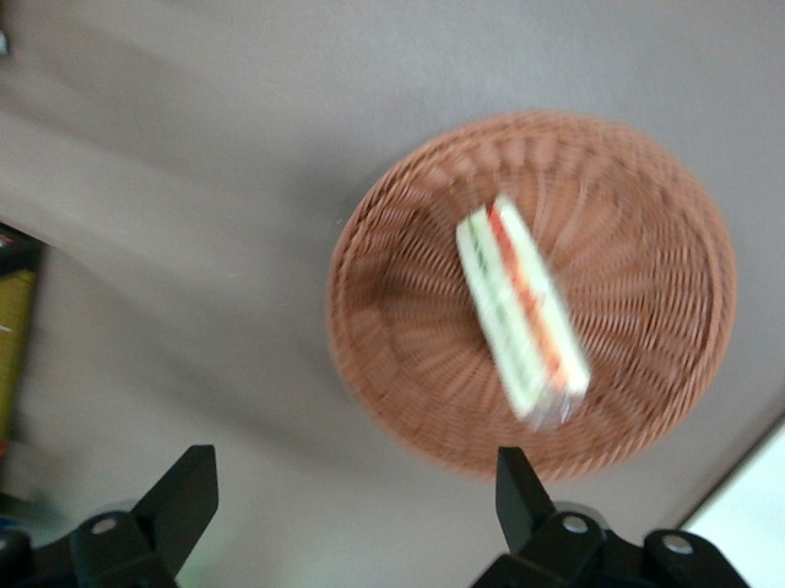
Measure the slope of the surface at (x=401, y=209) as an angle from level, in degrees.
62 degrees
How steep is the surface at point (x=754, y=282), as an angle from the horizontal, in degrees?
0 degrees
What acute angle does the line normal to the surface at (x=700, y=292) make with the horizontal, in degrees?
25 degrees
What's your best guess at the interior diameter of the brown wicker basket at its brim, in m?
0.273m
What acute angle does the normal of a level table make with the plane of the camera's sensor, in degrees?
70 degrees
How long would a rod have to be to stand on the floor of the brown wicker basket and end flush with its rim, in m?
0.047m
